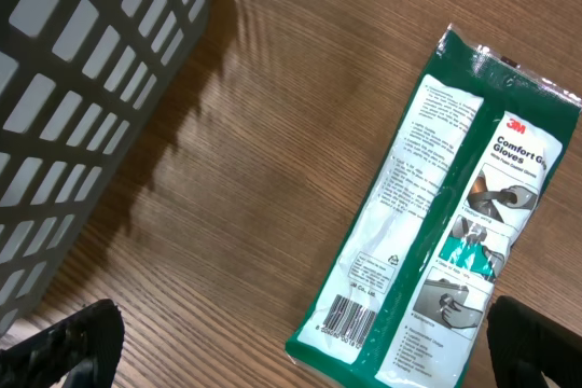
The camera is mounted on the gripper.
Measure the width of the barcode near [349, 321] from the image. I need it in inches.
Around 1.4 inches, I'd say.
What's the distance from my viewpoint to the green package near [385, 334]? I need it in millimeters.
Close to 270 millimeters.
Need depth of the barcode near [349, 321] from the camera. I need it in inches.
10.5 inches.
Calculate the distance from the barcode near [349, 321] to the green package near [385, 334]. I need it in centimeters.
It's about 3.0 centimeters.
